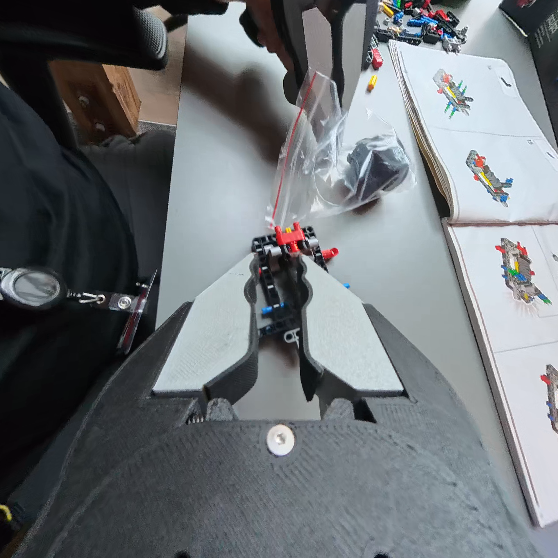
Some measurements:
1. Camera distance of the point at column 481, row 207?
24.9 centimetres
2. which of the point at column 78, row 289 and the point at column 197, row 142 does the camera see from farther away
the point at column 197, row 142
3. distance from the point at column 197, row 142 to the point at column 430, row 288?
26.2 centimetres
